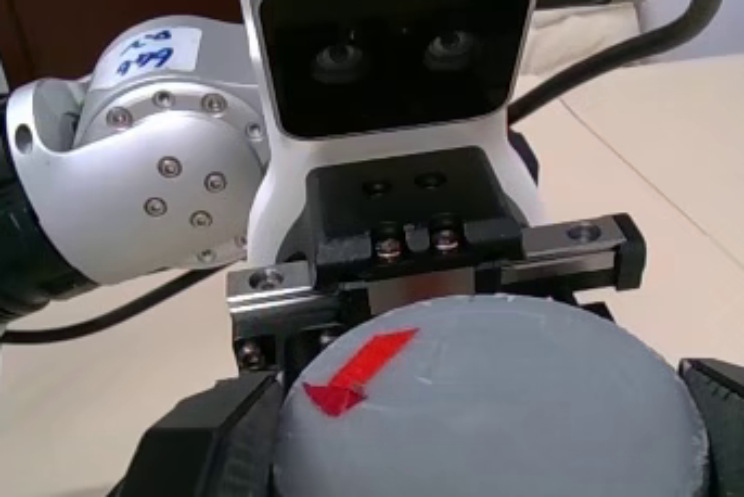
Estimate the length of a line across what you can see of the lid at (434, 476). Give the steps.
Actual size ≈ 4.5 cm
Opposite edges: (276, 476), (703, 476)
Size in pixels = 703 − 276 = 427 px
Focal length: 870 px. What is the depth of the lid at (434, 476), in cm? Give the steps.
Depth = focal length × actual size / size in pixels = 870 × 4.5 / 427 = 9.2 cm
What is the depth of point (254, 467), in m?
0.090
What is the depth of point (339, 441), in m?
0.094
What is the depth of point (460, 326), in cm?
10.7
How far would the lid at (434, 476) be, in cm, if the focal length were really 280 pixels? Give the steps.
Depth = focal length × actual size / size in pixels = 280 × 4.5 / 427 = 3.0 cm
